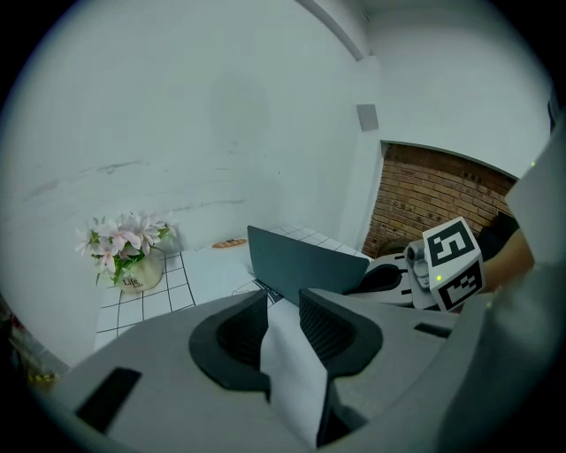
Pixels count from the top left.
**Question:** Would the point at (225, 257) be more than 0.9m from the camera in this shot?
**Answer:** No.

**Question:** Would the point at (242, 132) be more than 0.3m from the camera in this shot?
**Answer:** Yes.

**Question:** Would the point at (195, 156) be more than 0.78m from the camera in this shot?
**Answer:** No.

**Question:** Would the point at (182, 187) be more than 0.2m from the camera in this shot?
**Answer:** Yes.

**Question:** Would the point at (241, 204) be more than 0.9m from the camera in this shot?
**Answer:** No.

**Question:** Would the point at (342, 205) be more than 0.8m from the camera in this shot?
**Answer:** Yes.

